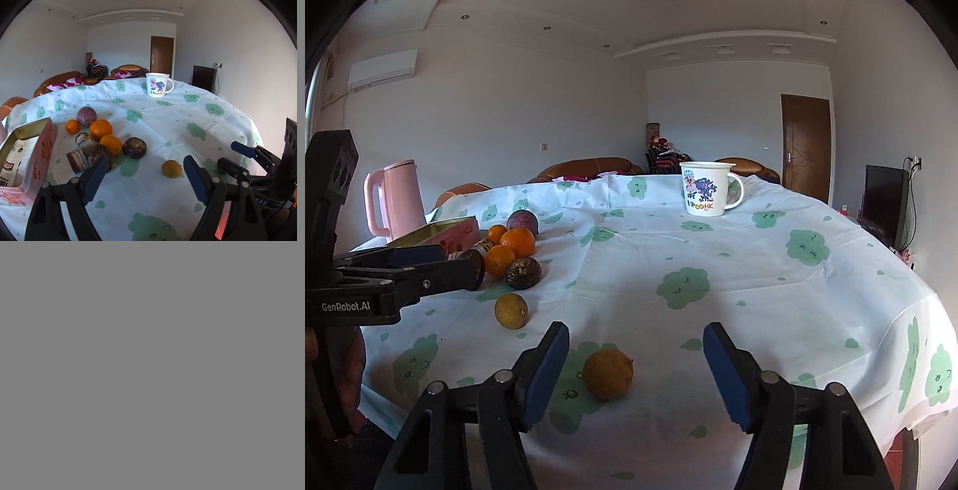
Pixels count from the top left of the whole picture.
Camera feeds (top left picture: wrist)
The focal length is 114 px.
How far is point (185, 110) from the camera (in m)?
0.353
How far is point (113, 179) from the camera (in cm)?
14.2
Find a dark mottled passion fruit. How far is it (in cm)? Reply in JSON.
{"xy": [134, 147], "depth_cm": 17.6}
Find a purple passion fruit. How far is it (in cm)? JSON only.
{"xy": [86, 117], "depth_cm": 22.9}
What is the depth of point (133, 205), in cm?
11.2
